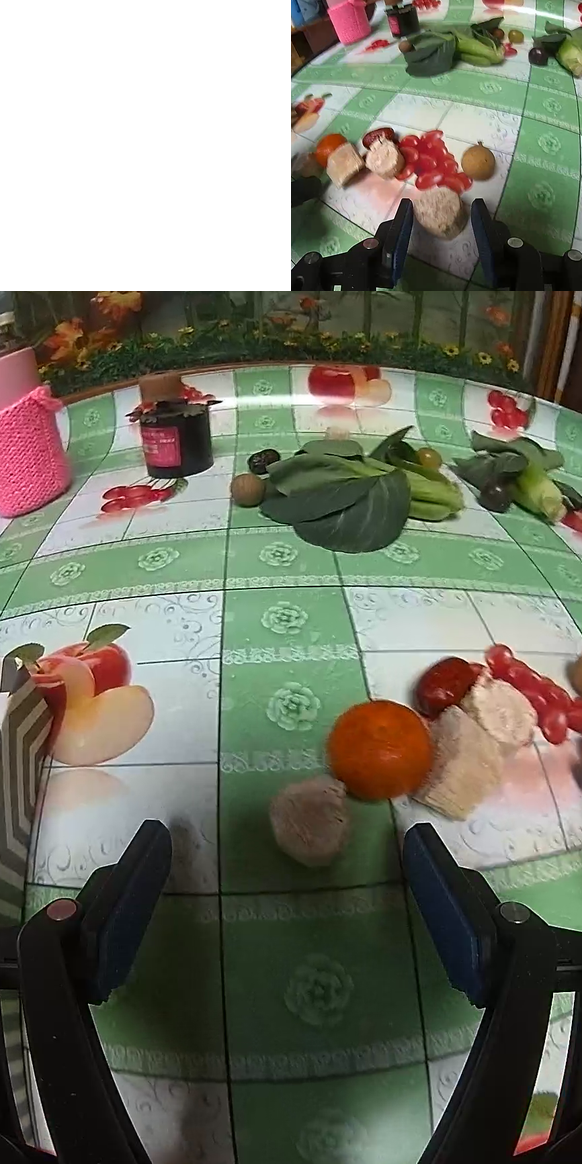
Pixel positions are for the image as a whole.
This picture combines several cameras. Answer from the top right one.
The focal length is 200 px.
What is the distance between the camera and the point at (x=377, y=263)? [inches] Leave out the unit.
2.7

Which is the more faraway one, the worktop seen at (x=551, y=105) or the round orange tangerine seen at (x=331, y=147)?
worktop

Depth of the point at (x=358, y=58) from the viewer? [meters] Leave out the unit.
0.320

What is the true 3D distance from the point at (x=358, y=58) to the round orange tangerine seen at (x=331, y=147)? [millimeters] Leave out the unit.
238

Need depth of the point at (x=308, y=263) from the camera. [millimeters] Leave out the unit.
57

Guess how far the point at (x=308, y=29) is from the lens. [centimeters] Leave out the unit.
115.4

